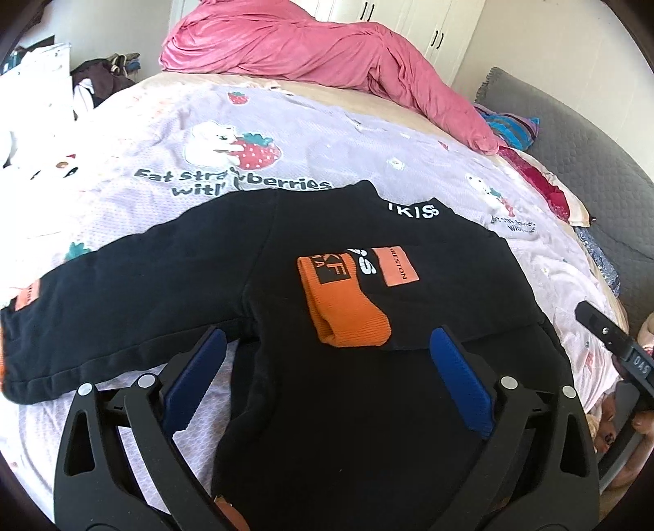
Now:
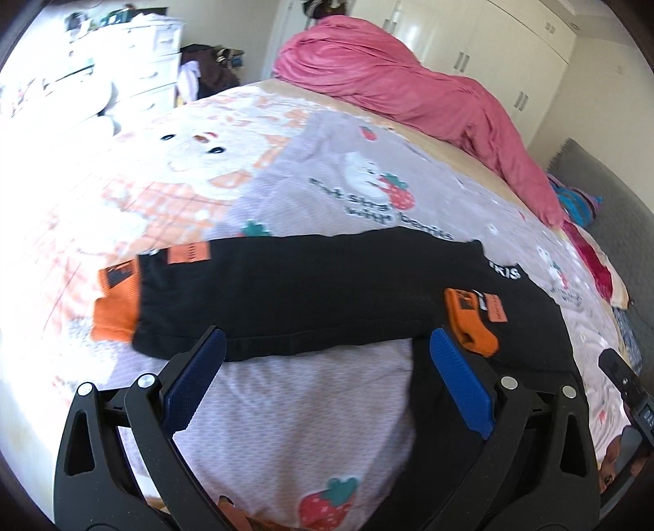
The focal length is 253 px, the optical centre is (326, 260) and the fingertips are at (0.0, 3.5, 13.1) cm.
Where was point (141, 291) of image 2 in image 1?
[3, 345]
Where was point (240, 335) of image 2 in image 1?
[54, 371]
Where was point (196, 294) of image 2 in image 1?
[28, 337]
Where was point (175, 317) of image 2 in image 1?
[18, 364]
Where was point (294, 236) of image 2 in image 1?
[107, 245]
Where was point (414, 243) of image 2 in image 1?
[249, 207]
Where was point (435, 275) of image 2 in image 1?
[289, 243]
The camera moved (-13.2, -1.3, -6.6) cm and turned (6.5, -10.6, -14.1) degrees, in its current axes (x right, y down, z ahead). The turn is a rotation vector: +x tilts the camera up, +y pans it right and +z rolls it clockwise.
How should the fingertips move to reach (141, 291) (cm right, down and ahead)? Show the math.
Same point in image 1: (3, 345)
Lens distortion: too large to triangulate
Depth by eye ≈ 17.2 cm
Right of the camera ≈ -15.9 cm
Down from the camera ≈ 2.7 cm
From the fingertips = (right, down, depth) − fingertips = (-15.9, 2.7, 17.2) − (0.0, 3.5, 13.1) = (-15.9, -0.8, 4.1) cm
Would closing now pinch that exact spot? no
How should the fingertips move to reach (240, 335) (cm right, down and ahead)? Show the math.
Same point in image 1: (54, 371)
Lens distortion: too large to triangulate
Depth by eye ≈ 17.7 cm
Right of the camera ≈ -6.5 cm
Down from the camera ≈ 5.6 cm
From the fingertips = (right, down, depth) − fingertips = (-6.5, 5.6, 17.7) − (0.0, 3.5, 13.1) = (-6.5, 2.1, 4.6) cm
Would closing now pinch that exact spot? no
